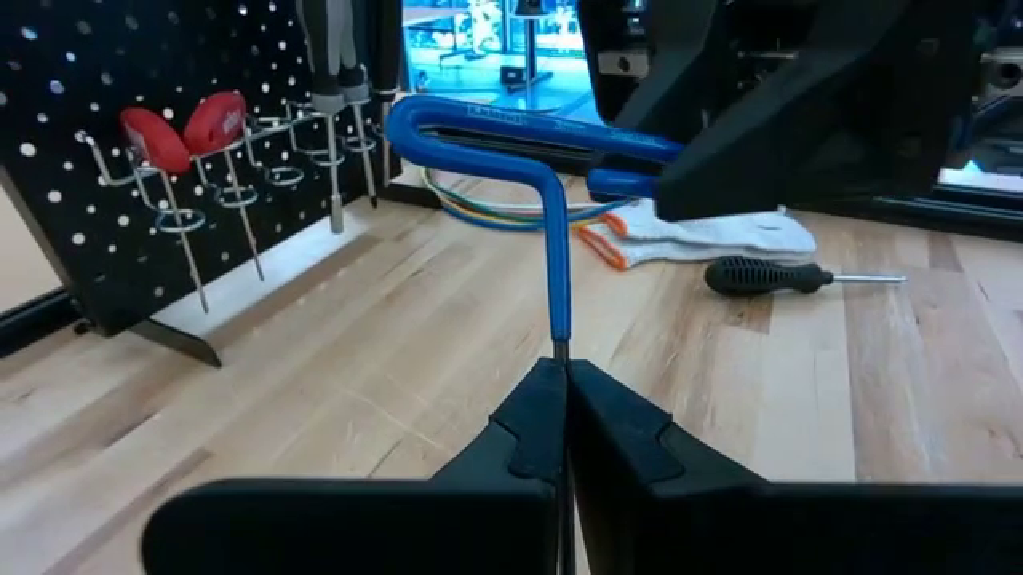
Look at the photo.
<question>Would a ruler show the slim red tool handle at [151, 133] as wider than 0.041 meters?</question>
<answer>no</answer>
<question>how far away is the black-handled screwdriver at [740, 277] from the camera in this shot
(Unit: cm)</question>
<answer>37.0 centimeters</answer>
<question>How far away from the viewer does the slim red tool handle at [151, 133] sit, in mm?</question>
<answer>272 millimeters</answer>
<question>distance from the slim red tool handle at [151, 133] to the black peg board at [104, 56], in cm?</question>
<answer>5.8 centimeters</answer>
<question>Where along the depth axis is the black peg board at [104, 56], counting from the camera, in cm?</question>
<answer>28.3 centimeters</answer>
